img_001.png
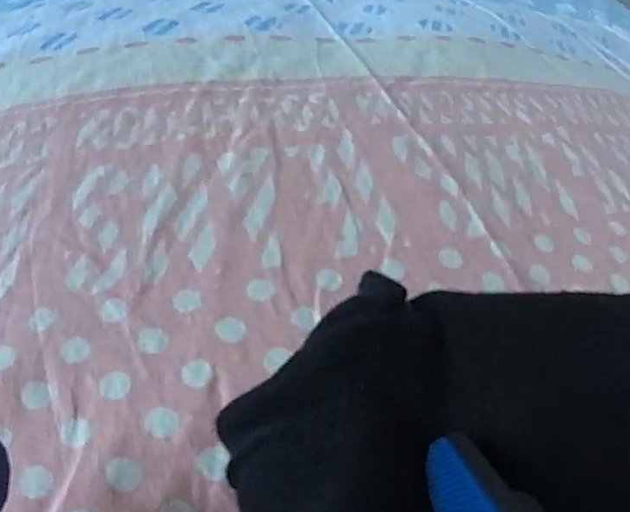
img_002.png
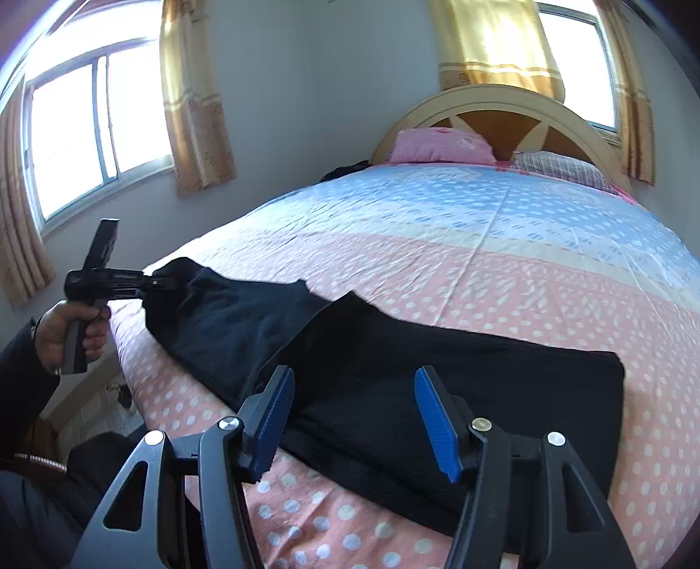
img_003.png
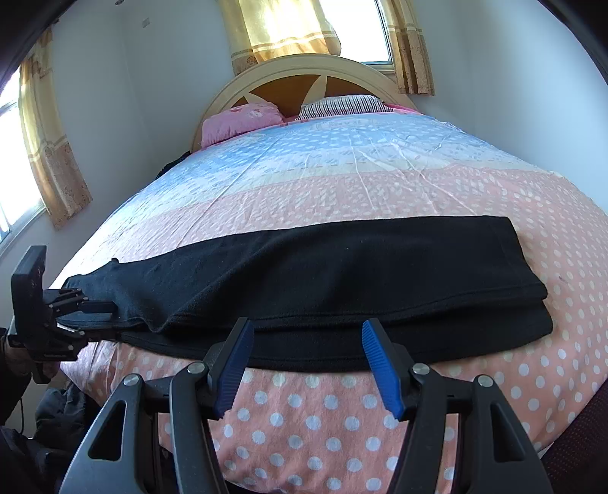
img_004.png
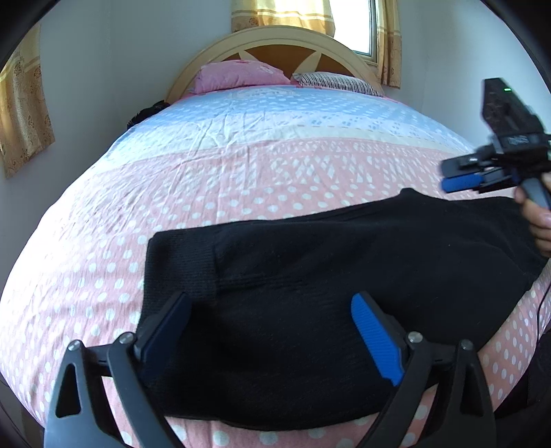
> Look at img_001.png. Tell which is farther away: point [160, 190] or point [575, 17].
point [575, 17]
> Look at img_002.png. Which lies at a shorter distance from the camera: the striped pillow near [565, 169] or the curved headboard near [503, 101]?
striped pillow
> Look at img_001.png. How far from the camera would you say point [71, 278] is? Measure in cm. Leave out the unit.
17.3
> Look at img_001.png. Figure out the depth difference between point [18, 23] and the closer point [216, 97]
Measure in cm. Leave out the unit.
8.7
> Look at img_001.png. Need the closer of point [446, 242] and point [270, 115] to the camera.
point [446, 242]
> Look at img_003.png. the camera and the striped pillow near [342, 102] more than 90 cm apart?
Yes
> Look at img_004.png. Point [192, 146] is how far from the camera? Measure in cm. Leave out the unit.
33.7
